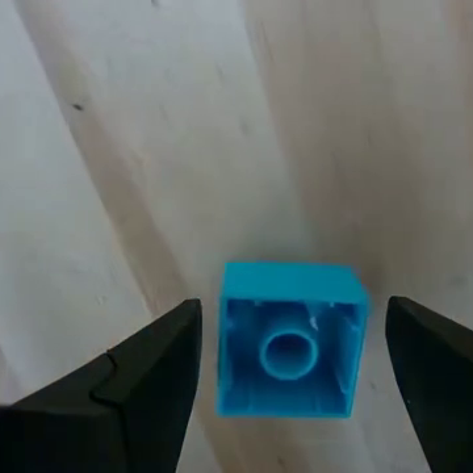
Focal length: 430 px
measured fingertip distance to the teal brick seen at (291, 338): 13 mm
